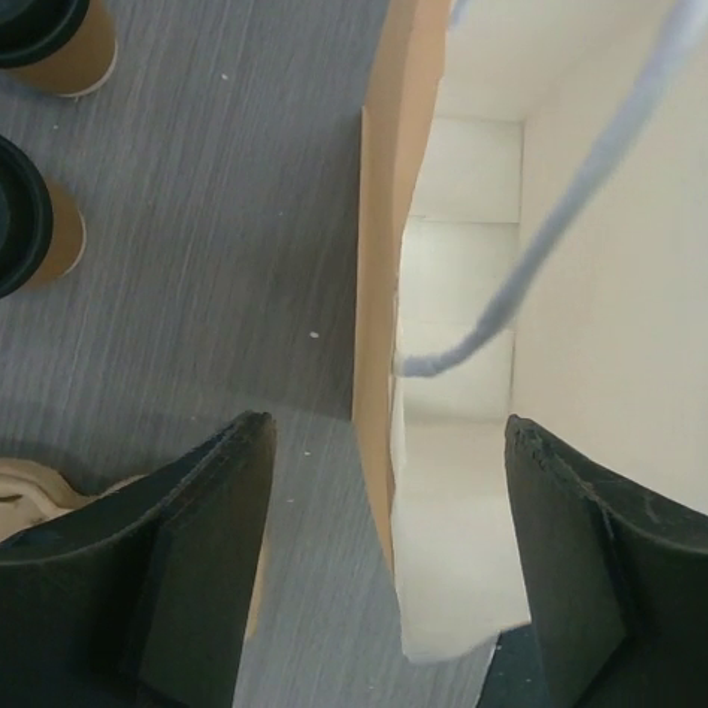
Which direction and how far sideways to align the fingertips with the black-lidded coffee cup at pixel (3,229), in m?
left 0.178 m

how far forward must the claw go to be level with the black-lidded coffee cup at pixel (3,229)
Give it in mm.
approx. 134 mm

